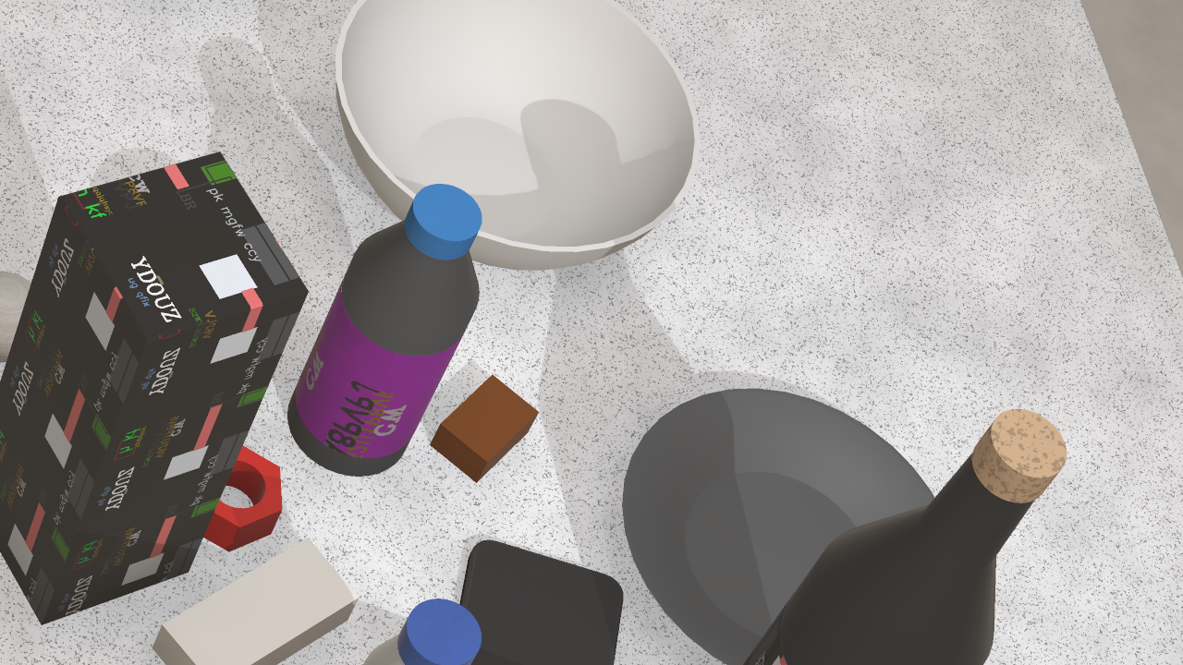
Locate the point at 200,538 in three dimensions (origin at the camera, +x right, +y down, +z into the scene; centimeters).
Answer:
(-16.5, 8.7, 134.5)

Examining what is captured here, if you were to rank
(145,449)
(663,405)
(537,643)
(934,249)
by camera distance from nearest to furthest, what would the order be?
(145,449)
(537,643)
(663,405)
(934,249)

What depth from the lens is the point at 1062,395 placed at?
5.237 ft

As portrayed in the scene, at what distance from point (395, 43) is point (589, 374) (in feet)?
0.626

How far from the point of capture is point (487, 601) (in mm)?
1400

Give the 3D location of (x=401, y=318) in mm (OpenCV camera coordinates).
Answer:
(-80, -6, 1339)

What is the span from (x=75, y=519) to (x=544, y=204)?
364 mm

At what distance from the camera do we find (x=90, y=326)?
121.0 centimetres

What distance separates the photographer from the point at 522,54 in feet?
5.186

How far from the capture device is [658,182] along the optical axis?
1.538 meters

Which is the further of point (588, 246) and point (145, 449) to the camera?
point (588, 246)

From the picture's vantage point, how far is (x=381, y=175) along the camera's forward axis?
1.457m

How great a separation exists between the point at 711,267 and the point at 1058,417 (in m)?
0.189

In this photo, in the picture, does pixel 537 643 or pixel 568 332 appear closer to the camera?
pixel 537 643

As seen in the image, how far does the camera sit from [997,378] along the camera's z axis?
1.589 metres

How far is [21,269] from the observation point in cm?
143.4

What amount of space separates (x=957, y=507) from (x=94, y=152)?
1.652 feet

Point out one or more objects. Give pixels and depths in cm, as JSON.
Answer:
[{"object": "block", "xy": [262, 613], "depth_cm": 134.5}, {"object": "box", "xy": [136, 380], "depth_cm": 119.5}]
